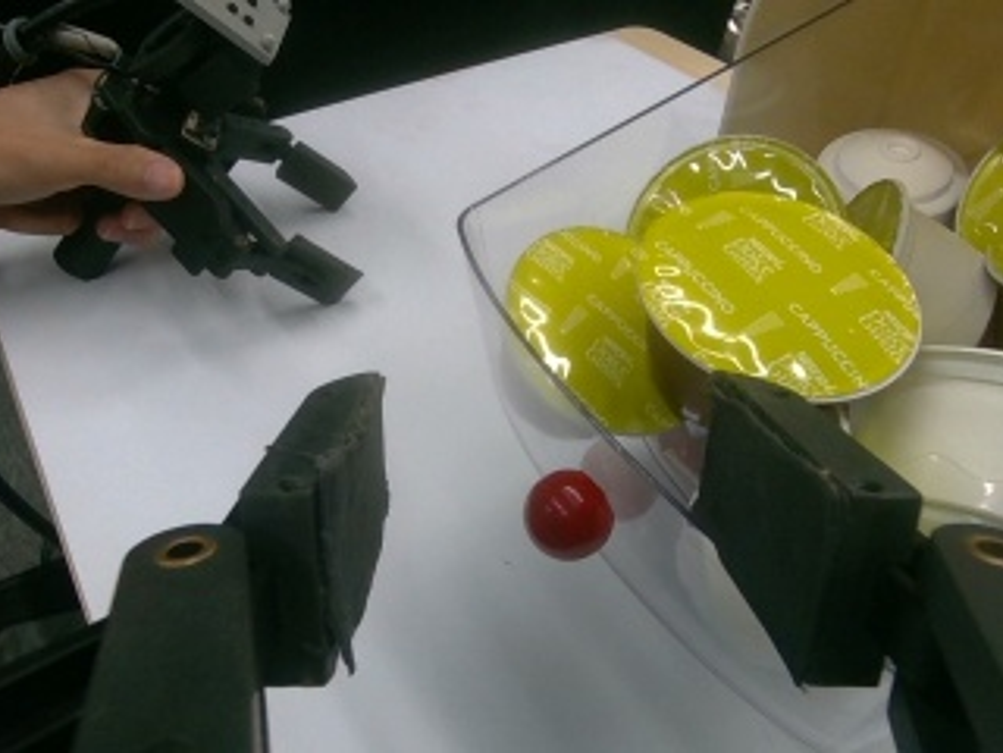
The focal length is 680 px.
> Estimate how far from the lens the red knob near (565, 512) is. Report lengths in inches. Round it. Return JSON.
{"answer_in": 5}
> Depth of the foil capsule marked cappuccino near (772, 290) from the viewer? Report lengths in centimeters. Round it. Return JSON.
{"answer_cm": 13}
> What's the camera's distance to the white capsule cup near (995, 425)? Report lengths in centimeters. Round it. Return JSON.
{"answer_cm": 12}
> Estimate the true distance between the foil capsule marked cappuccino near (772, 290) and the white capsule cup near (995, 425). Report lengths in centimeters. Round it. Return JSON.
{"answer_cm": 4}
